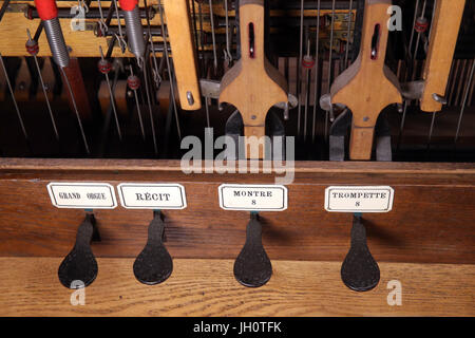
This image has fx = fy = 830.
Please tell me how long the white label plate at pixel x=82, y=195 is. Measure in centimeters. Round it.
10cm

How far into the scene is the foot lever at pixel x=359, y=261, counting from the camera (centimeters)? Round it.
110cm

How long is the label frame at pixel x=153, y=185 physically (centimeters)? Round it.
10cm

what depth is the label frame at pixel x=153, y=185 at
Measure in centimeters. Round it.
114cm

